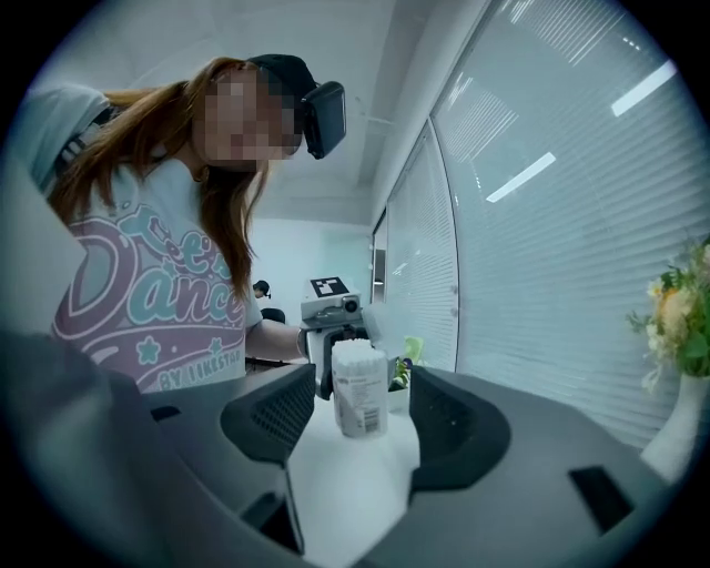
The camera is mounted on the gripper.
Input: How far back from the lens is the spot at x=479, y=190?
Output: Measured from the camera, the spot at x=479, y=190 is 0.51 metres away.
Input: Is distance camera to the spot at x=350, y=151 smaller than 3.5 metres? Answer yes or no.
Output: Yes
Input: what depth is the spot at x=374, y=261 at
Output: The camera sees the spot at x=374, y=261 at a depth of 2.66 metres.
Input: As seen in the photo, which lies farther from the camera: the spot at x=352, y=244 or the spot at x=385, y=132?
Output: Of the pair the spot at x=352, y=244 and the spot at x=385, y=132, the one farther out is the spot at x=352, y=244.
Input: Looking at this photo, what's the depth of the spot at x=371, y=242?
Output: In this image, the depth of the spot at x=371, y=242 is roughly 2.75 metres.
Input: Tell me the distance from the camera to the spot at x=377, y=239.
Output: By my estimate, the spot at x=377, y=239 is 2.61 metres from the camera.
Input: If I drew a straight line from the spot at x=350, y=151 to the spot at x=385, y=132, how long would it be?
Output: The direct distance between the spot at x=350, y=151 and the spot at x=385, y=132 works out to 0.66 metres.
